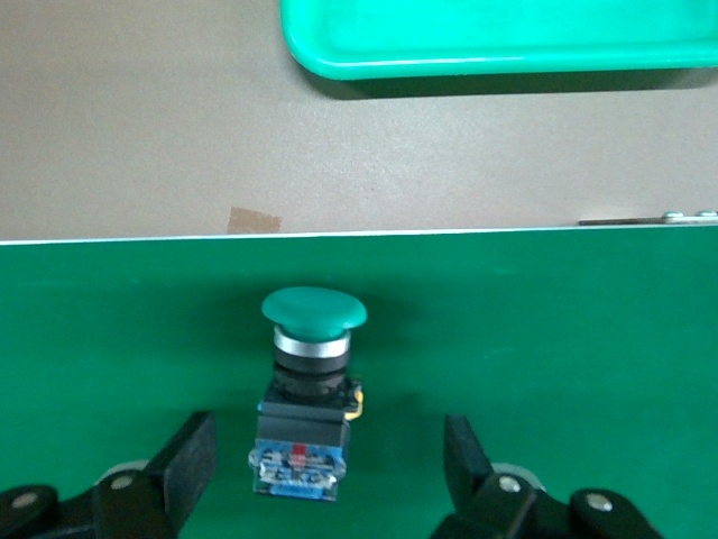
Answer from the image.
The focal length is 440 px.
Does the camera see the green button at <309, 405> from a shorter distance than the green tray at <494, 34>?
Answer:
Yes.
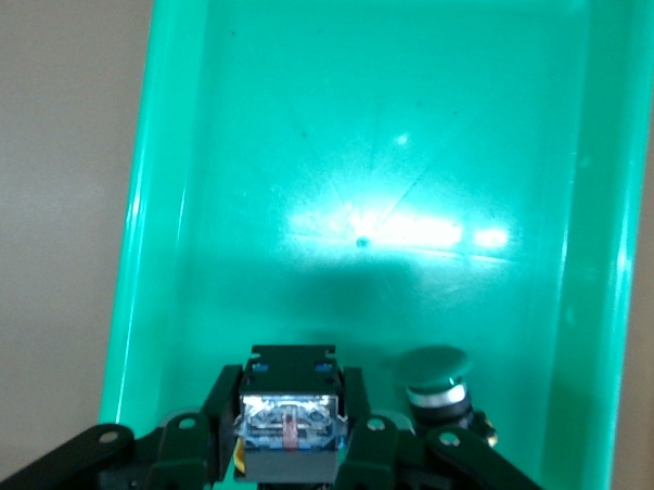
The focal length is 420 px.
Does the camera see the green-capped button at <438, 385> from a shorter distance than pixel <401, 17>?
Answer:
Yes.
